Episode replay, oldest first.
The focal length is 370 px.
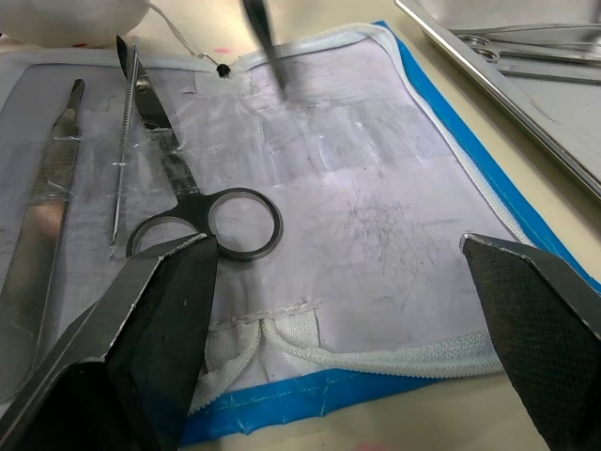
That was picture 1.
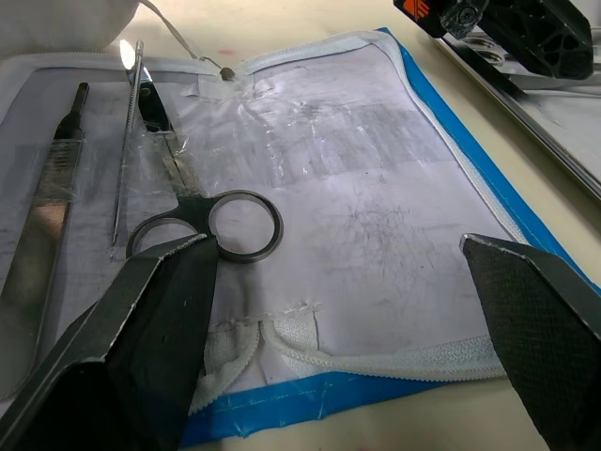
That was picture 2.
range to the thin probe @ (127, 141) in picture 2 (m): 0.128
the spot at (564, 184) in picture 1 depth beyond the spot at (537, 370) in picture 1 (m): 0.053
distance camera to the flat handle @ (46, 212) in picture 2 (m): 0.104
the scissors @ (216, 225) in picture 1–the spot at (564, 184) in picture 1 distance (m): 0.116
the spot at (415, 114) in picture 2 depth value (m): 0.146
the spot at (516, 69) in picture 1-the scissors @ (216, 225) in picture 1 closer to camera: scissors @ (216, 225) in picture 1
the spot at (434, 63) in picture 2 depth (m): 0.187
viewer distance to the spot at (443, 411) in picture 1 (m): 0.076
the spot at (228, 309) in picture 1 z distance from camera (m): 0.090
